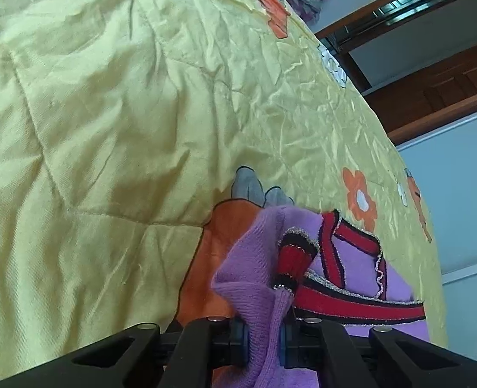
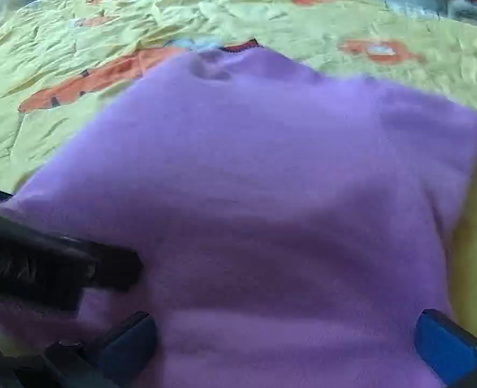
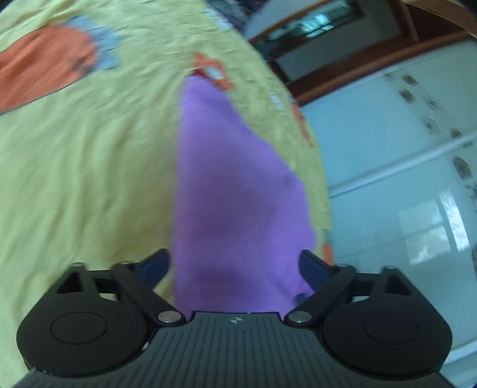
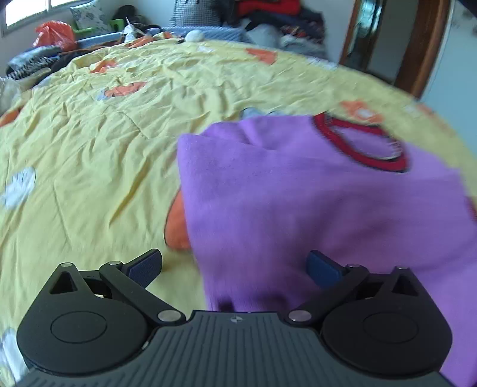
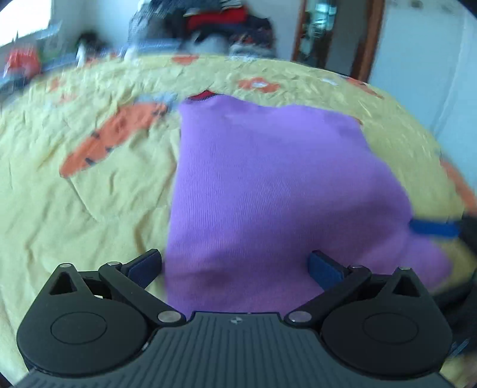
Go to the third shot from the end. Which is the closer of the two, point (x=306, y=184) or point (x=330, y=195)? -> Point (x=306, y=184).
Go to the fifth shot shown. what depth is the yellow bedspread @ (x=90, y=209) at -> 171 millimetres.
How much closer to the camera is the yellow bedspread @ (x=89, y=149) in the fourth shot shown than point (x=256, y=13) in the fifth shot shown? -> 1438 millimetres.
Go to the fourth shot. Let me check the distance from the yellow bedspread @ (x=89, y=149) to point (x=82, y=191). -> 69 millimetres.
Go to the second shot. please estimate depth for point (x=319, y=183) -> 177 millimetres.
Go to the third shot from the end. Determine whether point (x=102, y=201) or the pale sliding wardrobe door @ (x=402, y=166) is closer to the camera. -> Point (x=102, y=201).
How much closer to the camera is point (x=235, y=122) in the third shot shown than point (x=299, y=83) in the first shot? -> 89 millimetres.
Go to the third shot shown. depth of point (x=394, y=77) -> 948 millimetres.
